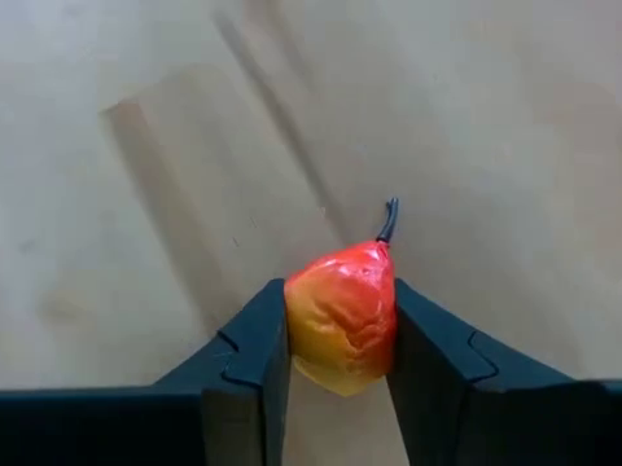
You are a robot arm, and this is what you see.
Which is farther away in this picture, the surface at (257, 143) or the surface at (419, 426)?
the surface at (257, 143)
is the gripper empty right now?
No, it's holding something
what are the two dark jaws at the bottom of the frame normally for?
Gripping and holding objects
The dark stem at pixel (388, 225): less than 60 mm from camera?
no
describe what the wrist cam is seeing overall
A two-fingered dark gripper is holding a small red and yellow, fruit-like object with a thin dark stem. Behind it is a blurry, pale beige surface with some brownish streaks. Nothing else distinct is in view.
